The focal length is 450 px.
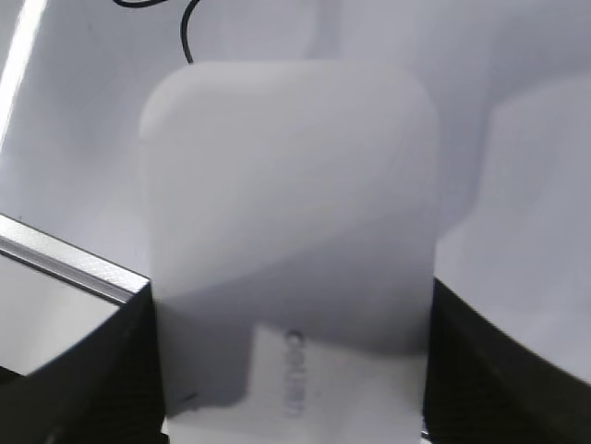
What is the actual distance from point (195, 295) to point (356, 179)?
4.4cm

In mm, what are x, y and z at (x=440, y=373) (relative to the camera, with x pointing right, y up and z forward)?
(29, -34, 93)

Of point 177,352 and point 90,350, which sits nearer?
point 90,350

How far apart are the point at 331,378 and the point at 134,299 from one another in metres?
0.049

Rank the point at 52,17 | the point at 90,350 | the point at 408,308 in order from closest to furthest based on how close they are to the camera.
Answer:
the point at 90,350 → the point at 408,308 → the point at 52,17

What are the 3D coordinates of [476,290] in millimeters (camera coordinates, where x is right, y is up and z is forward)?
(86, -41, 219)

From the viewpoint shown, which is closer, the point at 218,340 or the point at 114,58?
the point at 218,340

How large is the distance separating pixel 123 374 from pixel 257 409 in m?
0.040

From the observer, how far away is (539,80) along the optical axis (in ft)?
0.635

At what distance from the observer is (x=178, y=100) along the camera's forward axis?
0.094 metres

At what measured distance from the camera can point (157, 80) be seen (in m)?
0.202

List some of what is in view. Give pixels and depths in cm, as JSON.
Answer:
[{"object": "eraser", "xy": [291, 213], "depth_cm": 9.9}]

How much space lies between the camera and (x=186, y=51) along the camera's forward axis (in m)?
0.197

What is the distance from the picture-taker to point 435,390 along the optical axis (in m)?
0.097

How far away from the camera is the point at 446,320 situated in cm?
9.1

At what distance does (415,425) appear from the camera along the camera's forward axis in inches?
4.30

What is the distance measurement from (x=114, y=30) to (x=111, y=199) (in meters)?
0.076

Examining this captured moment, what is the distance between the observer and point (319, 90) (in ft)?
0.311
